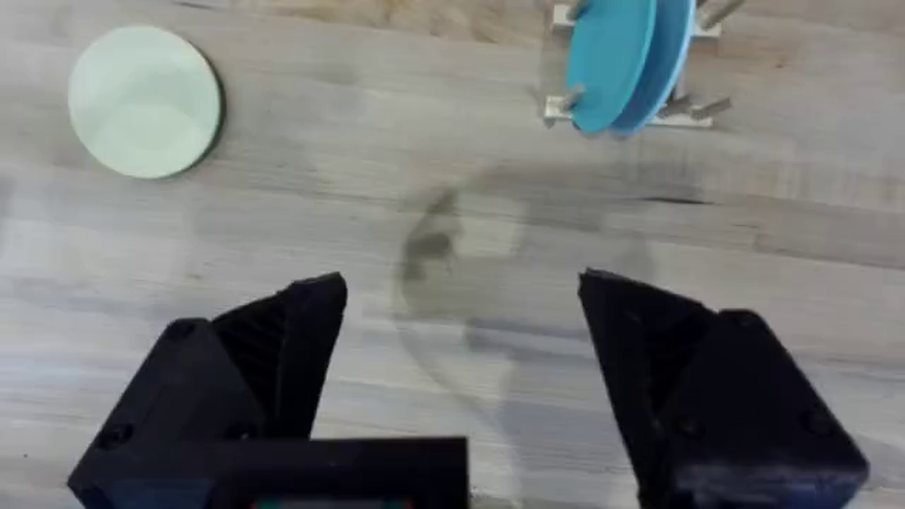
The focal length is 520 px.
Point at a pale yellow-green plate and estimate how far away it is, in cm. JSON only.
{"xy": [146, 99], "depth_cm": 40.1}
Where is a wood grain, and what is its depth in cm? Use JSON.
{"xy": [388, 174], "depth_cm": 41.0}
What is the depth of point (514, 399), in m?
0.428
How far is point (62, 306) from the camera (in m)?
0.417
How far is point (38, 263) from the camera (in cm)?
41.3
